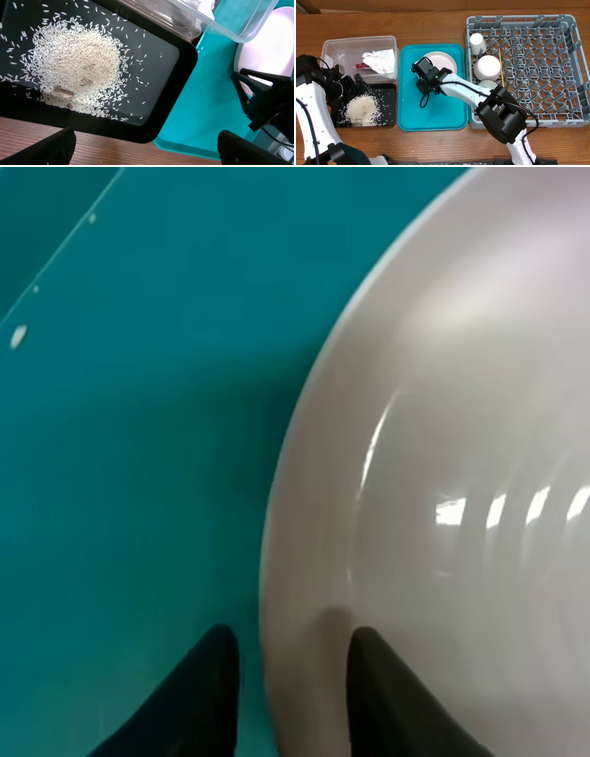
50 cm — is the rice at <75, 64> closer than that to the camera?
=> yep
Measure the black tray at <160, 92> to the rice at <75, 64>, straight line. (in centimeters)
=> 15.2 cm
What's the distance from my viewpoint to the black tray at <160, 92>? (in centimeters)
=> 28.3 cm
Which of the spot at <140, 88> and the spot at <258, 28> is at the greater distance from the camera?
=> the spot at <140, 88>
Report the depth difference of the spot at <272, 153> with respect to the spot at <210, 12>. (in centimeters)
=> 13.9 cm
